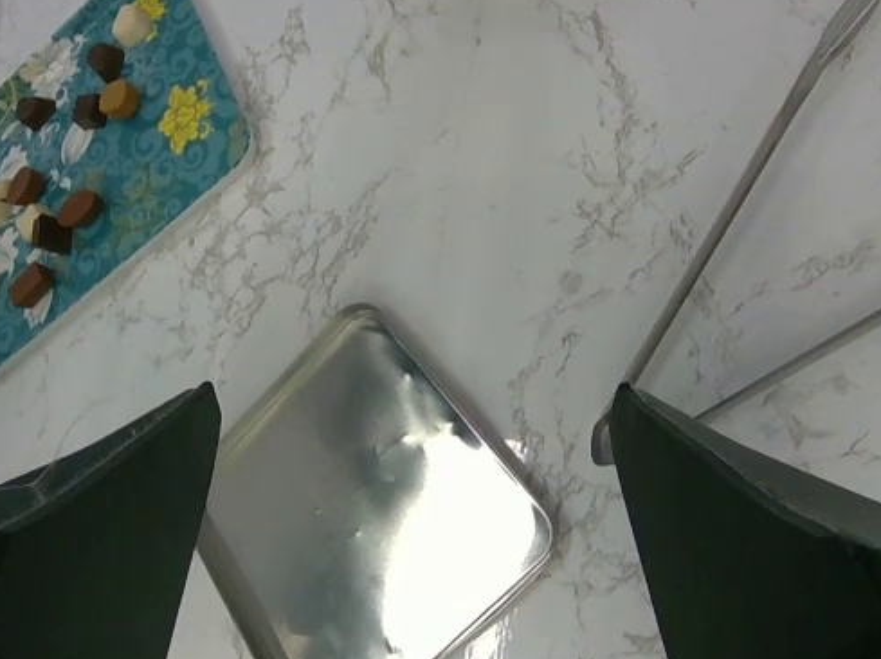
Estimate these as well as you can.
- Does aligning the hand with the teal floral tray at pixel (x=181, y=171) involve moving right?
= nope
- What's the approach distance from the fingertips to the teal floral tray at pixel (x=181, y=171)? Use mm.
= 339
